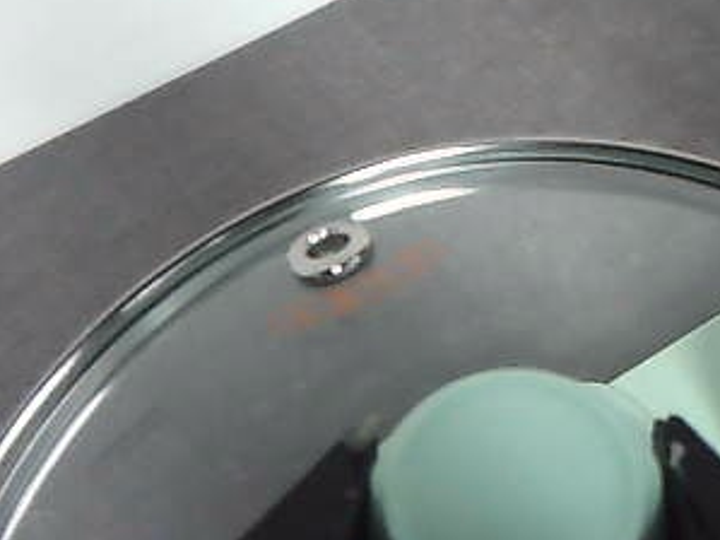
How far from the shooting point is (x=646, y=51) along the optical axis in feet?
1.915

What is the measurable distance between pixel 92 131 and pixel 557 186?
0.483m

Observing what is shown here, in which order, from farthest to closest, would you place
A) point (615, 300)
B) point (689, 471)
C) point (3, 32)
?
1. point (3, 32)
2. point (615, 300)
3. point (689, 471)

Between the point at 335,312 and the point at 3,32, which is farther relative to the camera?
the point at 3,32

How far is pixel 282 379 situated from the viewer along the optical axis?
174 mm

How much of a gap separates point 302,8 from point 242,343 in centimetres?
49.6

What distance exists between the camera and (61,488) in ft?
0.545

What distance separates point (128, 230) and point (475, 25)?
0.220 meters

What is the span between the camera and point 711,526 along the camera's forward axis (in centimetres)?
9.3

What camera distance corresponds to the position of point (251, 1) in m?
0.623

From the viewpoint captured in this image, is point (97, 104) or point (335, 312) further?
point (97, 104)

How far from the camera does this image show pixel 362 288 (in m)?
0.178

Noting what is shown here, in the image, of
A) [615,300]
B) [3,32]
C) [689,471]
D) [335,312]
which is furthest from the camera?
[3,32]

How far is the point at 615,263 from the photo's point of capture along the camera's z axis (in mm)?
480

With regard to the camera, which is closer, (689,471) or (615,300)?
(689,471)

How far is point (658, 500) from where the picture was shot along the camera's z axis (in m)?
0.102

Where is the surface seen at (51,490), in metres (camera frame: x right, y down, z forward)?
(-0.043, 0.031, 0.166)

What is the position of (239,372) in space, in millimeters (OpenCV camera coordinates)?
(-18, 16, 174)

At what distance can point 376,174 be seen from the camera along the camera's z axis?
7.25 inches

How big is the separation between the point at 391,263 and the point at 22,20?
0.437 meters

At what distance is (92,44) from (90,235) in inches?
3.96

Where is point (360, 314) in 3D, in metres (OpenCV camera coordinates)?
(0.000, 0.007, 0.177)

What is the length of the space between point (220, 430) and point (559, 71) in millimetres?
455
